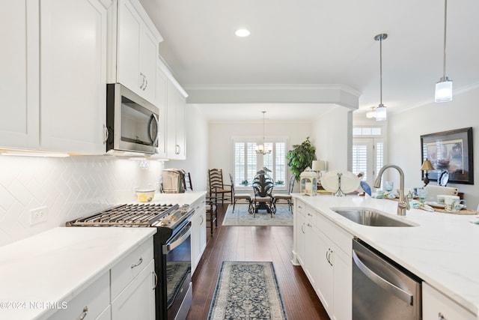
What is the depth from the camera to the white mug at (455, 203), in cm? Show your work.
Edges: (444, 205), (464, 205)
Real span parallel to the image plane ~ 16.1 cm
Span in the image = 464 - 444 = 20 px
Focal length ~ 250 px
Distance = focal length * real span / span in the image = 250 * 16.1 / 20 = 201.3 cm
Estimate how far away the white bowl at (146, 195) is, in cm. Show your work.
Edges: (135, 194), (154, 194)
Real span parallel to the image plane ~ 19.1 cm
Span in the image = 154 - 135 = 19 px
Distance = focal length * real span / span in the image = 250 * 19.1 / 19 = 251.3 cm
